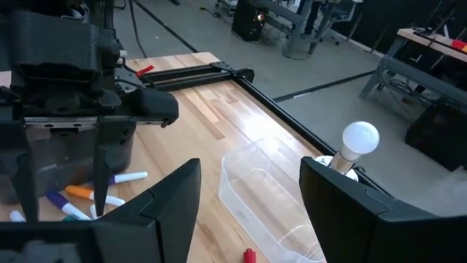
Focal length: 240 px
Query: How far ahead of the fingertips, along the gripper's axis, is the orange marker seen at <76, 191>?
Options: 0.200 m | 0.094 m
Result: 0.200 m
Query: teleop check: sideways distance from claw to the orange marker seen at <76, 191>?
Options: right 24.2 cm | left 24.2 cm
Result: left 24.2 cm
